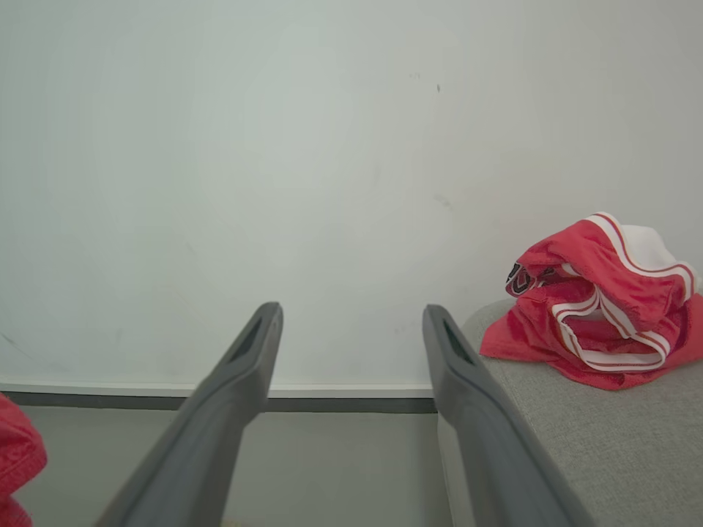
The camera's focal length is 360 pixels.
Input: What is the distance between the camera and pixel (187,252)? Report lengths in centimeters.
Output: Maybe 62.2 cm.
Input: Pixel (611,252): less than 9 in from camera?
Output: No.
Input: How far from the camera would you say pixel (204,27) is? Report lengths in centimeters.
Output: I'd say 49.5 cm.
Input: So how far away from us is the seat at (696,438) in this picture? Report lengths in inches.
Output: Estimated at 8.8 in.
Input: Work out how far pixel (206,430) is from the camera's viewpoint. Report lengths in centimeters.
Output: The depth is 6.5 cm.
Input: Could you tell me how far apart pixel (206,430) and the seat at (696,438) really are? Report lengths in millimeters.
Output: My estimate is 324 mm.
